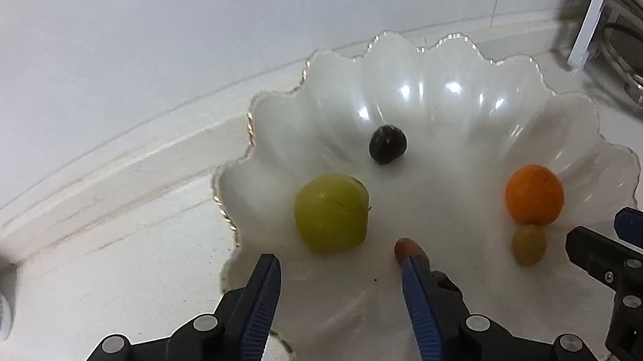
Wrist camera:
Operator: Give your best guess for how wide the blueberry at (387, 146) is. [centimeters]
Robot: 3.0
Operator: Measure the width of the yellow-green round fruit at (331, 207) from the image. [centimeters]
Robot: 4.3
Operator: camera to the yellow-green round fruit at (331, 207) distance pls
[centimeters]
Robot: 18.1
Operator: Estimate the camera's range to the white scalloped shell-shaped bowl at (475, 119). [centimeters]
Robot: 25.7
